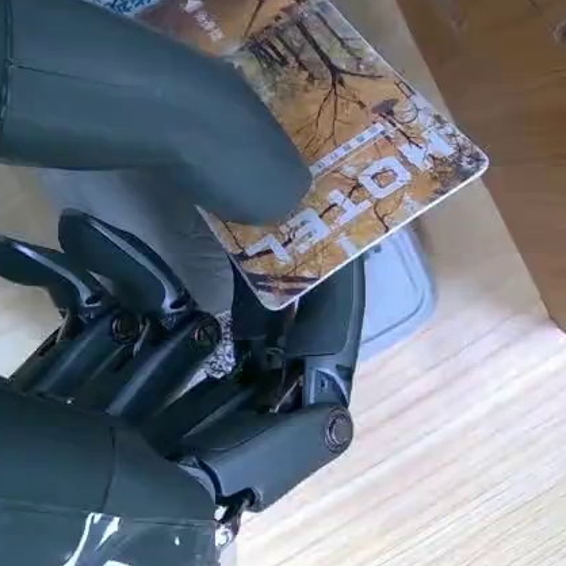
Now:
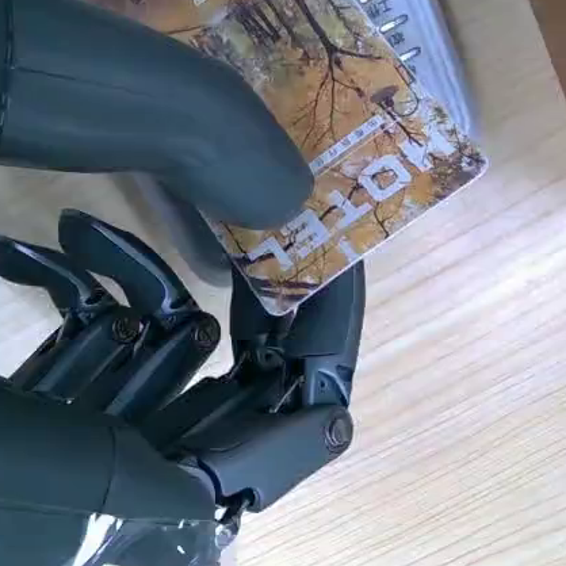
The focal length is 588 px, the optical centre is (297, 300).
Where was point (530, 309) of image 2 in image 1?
[499, 429]
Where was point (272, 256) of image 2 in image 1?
moved
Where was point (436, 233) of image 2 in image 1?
[413, 367]
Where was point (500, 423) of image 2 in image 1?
[480, 534]
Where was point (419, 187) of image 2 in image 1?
moved
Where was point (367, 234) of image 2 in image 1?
moved
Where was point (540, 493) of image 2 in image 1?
out of view
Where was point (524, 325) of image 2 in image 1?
[496, 443]
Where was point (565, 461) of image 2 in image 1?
out of view
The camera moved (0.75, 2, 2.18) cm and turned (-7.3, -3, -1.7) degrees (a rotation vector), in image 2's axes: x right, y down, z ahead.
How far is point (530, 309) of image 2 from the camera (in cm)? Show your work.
Same point in image 1: (499, 429)
Lens distortion: small
Corrected for the turn = (499, 429) rotated by (7.3, 3, 1.7) degrees = (527, 360)
Parallax in y = 360 - 309 = 51 px
Pixels from centre = 360 - 300 = 60 px
Depth = (focal length · move down - pixels from centre · move ahead) / parallax = (588 · 2 - 60 · 2.18) / 51 = (1176 - 130.8) / 51 = 1045.2 / 51 = 20.5 cm
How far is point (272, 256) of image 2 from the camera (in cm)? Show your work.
Same point in image 1: it moved, so can't triangulate
Depth by eye ≈ 12.5 cm
